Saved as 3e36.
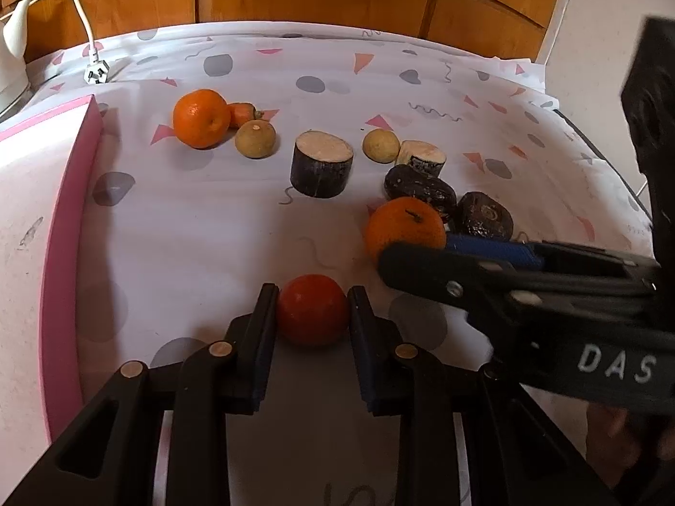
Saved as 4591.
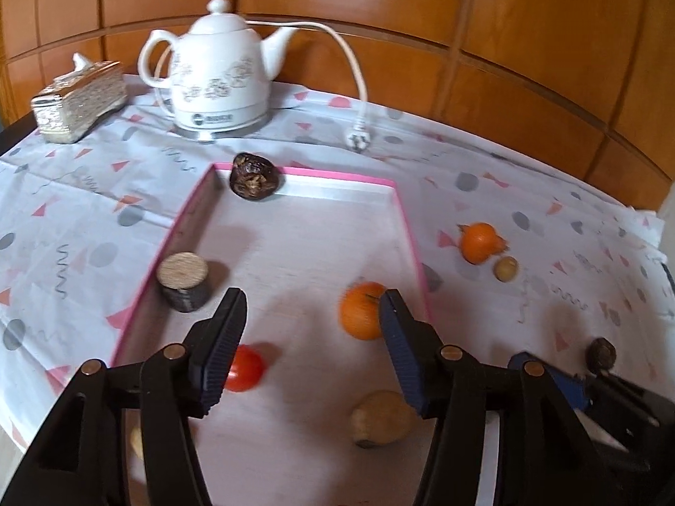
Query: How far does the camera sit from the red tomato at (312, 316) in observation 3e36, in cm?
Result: 9.9
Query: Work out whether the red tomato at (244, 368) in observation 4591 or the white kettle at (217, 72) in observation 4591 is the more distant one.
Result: white kettle
